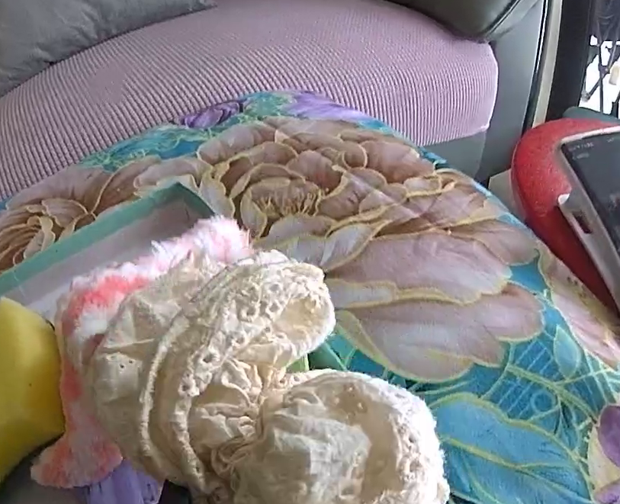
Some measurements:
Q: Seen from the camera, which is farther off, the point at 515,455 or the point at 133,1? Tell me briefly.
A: Farther: the point at 133,1
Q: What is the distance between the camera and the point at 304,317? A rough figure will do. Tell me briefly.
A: Close to 111 millimetres.
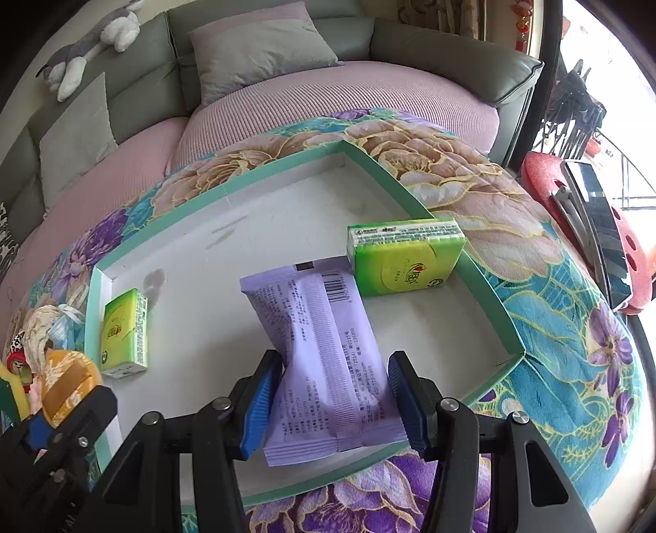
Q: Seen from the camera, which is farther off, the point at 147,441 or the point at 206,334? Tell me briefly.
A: Farther: the point at 206,334
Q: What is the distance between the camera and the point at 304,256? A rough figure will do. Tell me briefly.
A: Close to 179 millimetres.
